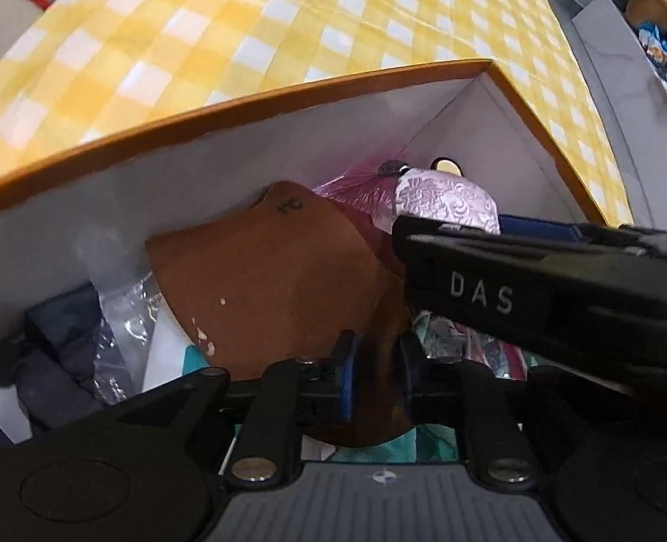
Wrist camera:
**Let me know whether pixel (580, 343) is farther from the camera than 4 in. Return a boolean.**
false

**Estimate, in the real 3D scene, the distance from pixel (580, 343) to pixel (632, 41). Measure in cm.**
Just about 234.7 cm.

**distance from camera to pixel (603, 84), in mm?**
1732 mm, roughly.

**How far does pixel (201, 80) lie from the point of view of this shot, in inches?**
That's 9.9 in.

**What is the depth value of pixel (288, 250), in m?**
It's 0.173 m away.

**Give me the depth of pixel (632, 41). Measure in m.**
1.556 m from the camera.

